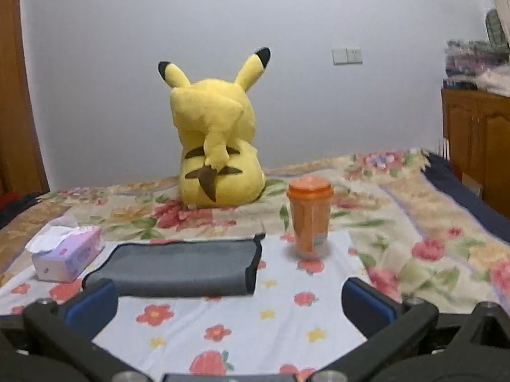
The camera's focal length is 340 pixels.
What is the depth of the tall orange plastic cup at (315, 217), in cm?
59.3
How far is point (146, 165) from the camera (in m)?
1.995
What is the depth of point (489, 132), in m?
1.247
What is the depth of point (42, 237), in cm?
61.7
